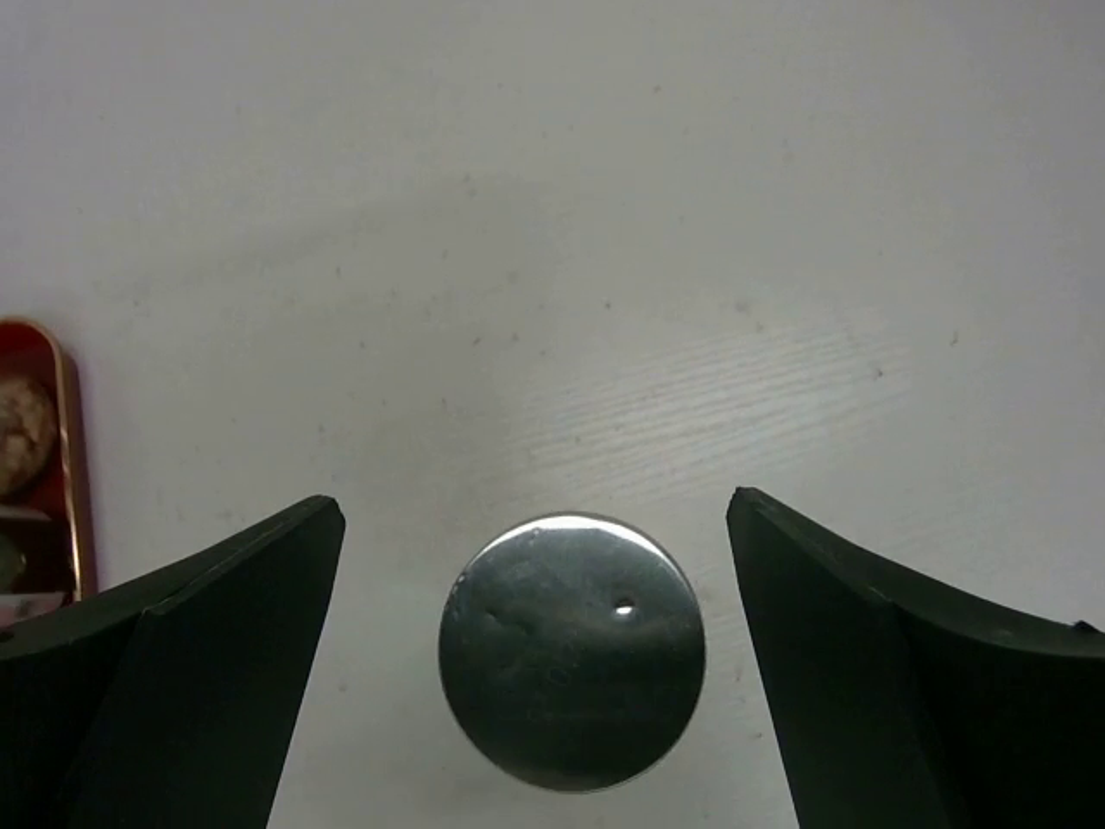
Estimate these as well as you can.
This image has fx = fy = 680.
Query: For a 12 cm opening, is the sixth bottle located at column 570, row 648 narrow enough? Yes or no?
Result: Yes
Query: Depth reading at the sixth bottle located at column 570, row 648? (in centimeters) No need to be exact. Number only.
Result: 14
